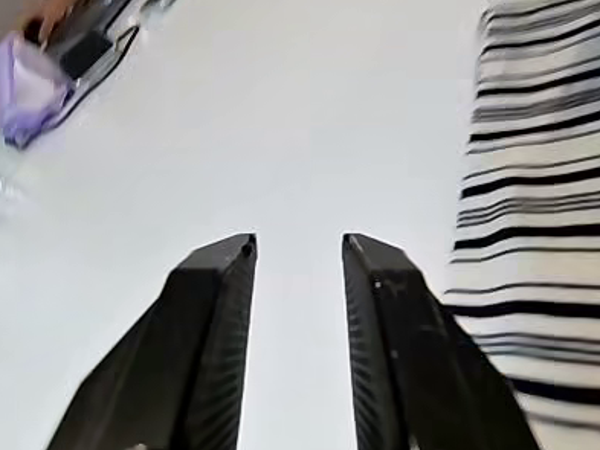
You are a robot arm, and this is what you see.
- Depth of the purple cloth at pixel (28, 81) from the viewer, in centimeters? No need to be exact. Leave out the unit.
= 62
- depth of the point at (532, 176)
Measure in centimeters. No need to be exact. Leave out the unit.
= 17
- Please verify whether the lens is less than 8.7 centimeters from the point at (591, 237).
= no
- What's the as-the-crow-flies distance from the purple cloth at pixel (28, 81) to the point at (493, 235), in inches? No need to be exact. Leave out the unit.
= 26
